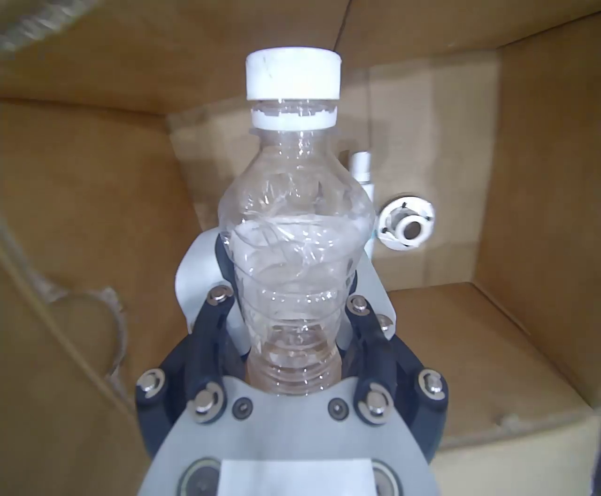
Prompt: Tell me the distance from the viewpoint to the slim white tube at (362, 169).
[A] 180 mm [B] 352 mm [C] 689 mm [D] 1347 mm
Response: A

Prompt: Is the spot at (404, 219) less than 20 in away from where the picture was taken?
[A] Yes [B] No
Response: A

